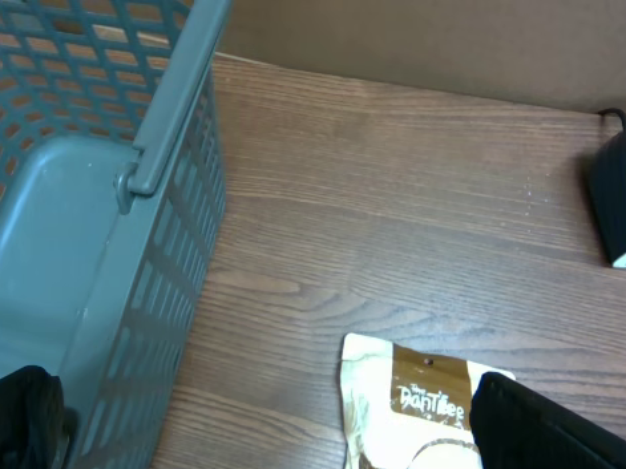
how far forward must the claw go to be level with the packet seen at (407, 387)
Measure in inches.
8.1 in

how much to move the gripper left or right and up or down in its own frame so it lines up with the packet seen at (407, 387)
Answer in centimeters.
Right by 12.6 cm; down by 20.3 cm

